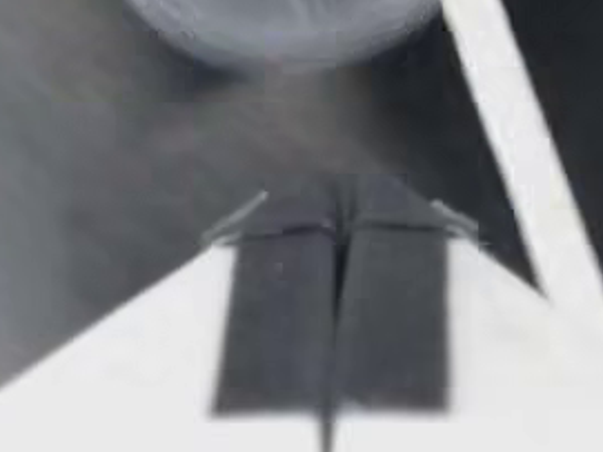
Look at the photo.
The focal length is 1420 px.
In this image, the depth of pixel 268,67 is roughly 25 centimeters.
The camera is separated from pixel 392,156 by 24 centimeters.
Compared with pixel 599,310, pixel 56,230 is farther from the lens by 4 centimeters.
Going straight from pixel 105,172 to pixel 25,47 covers 3 centimeters.
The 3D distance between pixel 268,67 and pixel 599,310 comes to 7 centimeters.
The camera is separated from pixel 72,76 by 27 centimeters.
